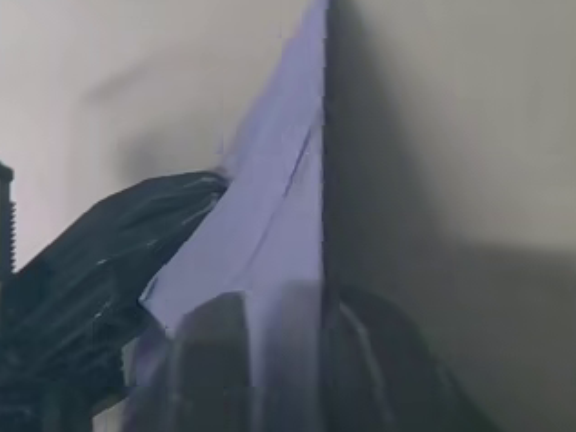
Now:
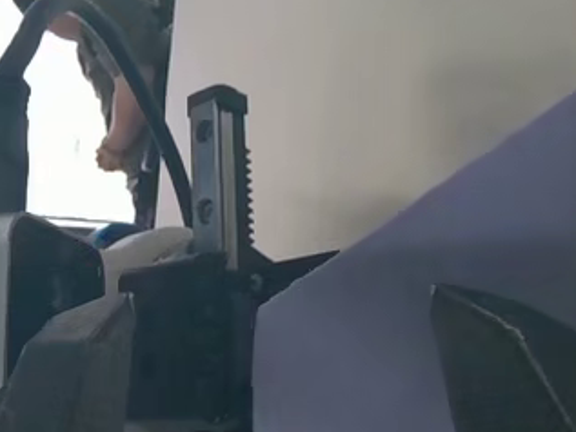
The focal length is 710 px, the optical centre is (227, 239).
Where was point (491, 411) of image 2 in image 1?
on the gripper
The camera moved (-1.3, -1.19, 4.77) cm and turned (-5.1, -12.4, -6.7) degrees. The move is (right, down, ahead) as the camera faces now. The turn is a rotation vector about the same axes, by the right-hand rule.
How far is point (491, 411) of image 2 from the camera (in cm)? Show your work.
In image 1: it moves with the camera, so can't triangulate
Depth: about 8.0 cm
